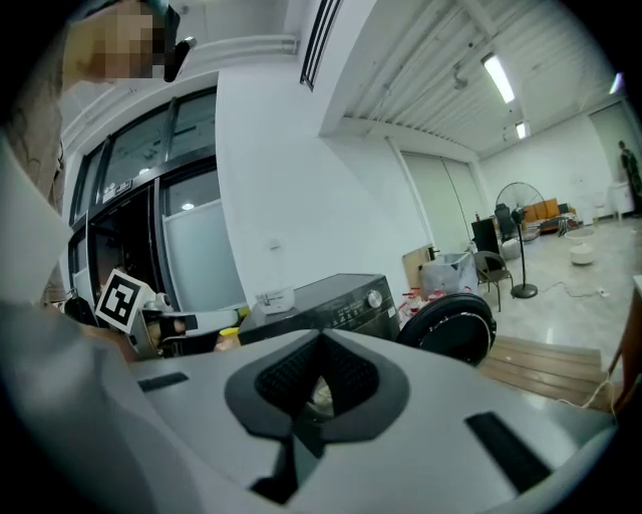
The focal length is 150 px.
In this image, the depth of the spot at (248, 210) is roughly 1.27 meters.
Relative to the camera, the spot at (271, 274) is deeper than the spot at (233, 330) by 0.39 meters.
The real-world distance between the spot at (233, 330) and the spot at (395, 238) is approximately 1.78 meters.
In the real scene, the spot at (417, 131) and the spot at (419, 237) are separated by 2.00 meters, point to point.
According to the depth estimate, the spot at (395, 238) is 1.62 meters from the camera.
